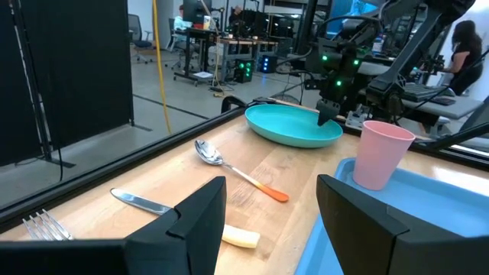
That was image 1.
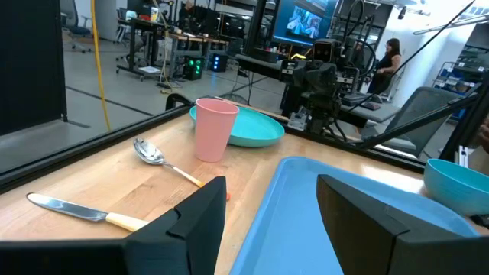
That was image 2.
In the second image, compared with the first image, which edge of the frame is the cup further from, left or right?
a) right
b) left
a)
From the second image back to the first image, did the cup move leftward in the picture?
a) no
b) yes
a)
